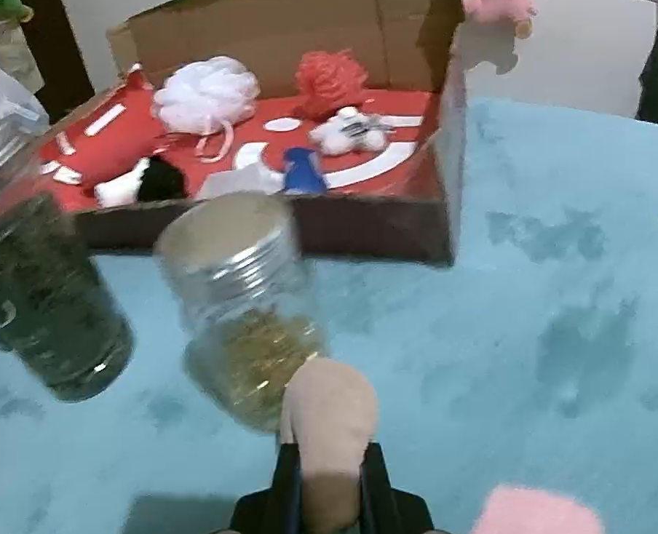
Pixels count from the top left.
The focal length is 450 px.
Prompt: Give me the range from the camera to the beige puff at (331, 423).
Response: About 10.7 cm.

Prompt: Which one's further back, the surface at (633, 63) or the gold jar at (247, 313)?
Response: The surface at (633, 63).

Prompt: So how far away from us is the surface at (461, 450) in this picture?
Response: About 13.9 cm.

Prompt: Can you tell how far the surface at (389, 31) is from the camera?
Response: About 37.0 cm.

